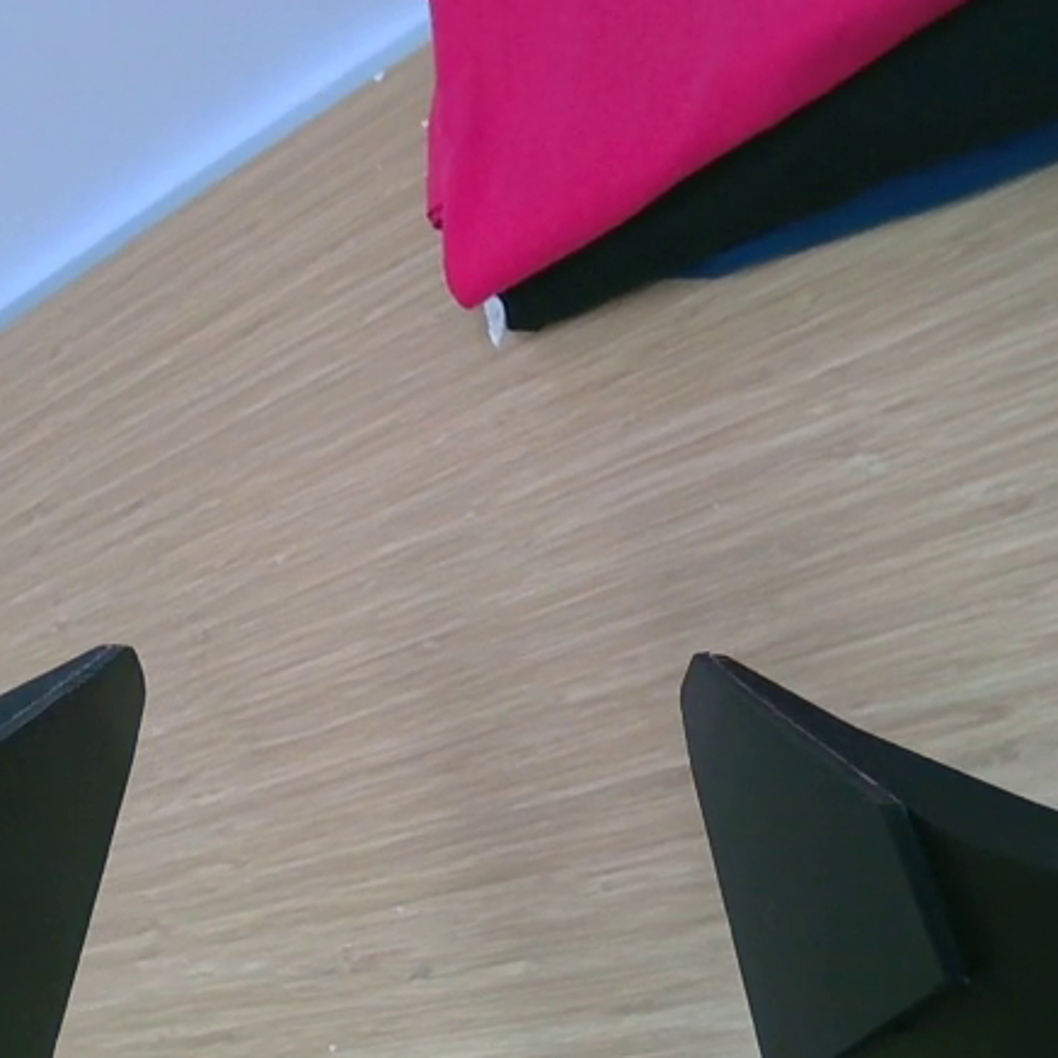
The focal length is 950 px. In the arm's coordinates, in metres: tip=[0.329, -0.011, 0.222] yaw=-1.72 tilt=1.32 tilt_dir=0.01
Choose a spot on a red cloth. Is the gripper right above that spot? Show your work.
Red cloth: at (582, 93)
Going straight down, the gripper lands at: (745, 824)
Error right in the image ≈ -0.004 m
Error up in the image ≈ 0.250 m
Image right, in the arm's axes = (cos(yaw), sin(yaw)) = (cos(-1.72), sin(-1.72)) = (-0.149, -0.989)
Image up, in the arm's axes = (-sin(yaw), cos(yaw)) = (0.989, -0.149)
Move = error right × image right + error up × image up = -0.004 × (-0.149, -0.989) + 0.250 × (0.989, -0.149) = (0.248, -0.033) m
New position = tip + move = (0.329, -0.011) + (0.248, -0.033) = (0.577, -0.044) m
Length of the move = √(0.248² + (-0.033)²) = 0.250 m
Lined up (within 0.02 m)? 0.250 ≥ 0.02, so no
